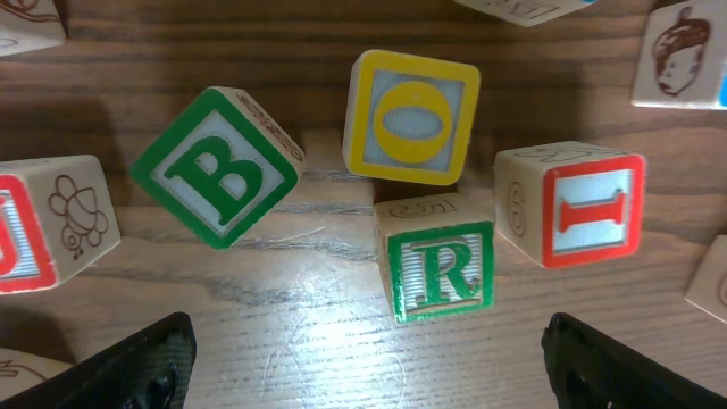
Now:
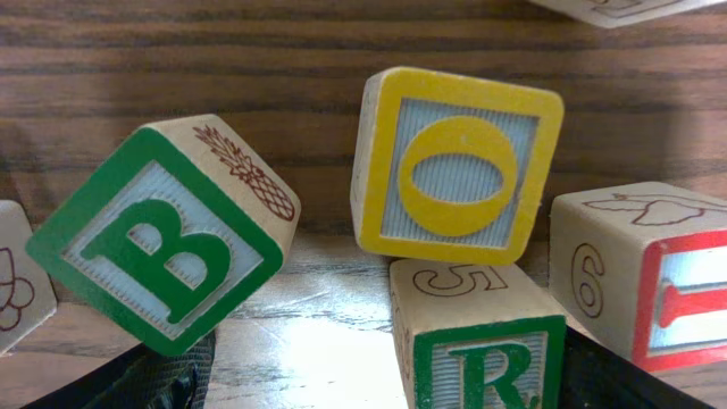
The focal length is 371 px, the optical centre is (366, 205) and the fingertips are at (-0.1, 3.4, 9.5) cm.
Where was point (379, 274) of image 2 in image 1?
[366, 213]
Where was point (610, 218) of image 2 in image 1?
[528, 160]
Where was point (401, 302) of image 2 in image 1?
[380, 224]
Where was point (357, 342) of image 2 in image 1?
[349, 268]
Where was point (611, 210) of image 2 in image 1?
[531, 156]
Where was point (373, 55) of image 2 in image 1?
[357, 47]
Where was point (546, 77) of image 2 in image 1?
[485, 63]
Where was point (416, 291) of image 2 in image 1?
[391, 216]
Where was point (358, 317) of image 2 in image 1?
[350, 248]
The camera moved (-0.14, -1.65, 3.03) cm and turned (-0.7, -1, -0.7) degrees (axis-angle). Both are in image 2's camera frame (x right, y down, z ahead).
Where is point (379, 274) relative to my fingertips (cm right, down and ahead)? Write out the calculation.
Same point in image 1: (366, 213)
Lens distortion: small
Corrected for the turn = (366, 213) rotated by (0.7, 1, 0.7) degrees = (372, 209)
Parallax in y = 209 − 274 = -65 px
Pixels from centre = 209 − 205 = 4 px
Depth = (focal length × move down − pixels from centre × move ahead) / parallax = (371 × (-1.65) − 4 × 3.03) / (-65) = (-612.15 − 12.12) / (-65) = -624.27 / (-65) = 9.6 cm
Right of the camera = (x − centre x) × depth / focal length = (379 − 366) × 9.6 / 371 = 0.3 cm
Down from the camera = (y − centre y) × depth / focal length = (274 − 205) × 9.6 / 371 = 1.8 cm
From the fingertips = (right, down, depth) − fingertips = (0.3, 1.8, 9.6) − (-0.1, 3.4, 9.5) = (0.4, -1.6, 0.1) cm
If I closed now, would that point be between the fingertips? maybe
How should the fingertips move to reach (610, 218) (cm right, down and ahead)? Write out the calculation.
Same point in image 1: (528, 160)
Lens distortion: small
Corrected for the turn = (528, 160) rotated by (0.7, 1, 0.7) degrees = (537, 157)
Parallax in x = 537 − 610 = -73 px
Pixels from centre = 537 − 366 = 171 px
Depth = (focal length × move right − pixels from centre × move ahead) / parallax = (371 × (-0.14) − 171 × 3.03) / (-73) = (-51.94 − 518.13) / (-73) = -570.07 / (-73) = 7.8 cm
Right of the camera = (x − centre x) × depth / focal length = (610 − 366) × 7.8 / 371 = 5.1 cm
Down from the camera = (y − centre y) × depth / focal length = (218 − 205) × 7.8 / 371 = 0.3 cm
From the fingertips = (right, down, depth) − fingertips = (5.1, 0.3, 7.8) − (-0.1, 3.4, 9.5) = (5.2, -3.1, -1.7) cm
If I closed now, would that point be between the fingertips? no
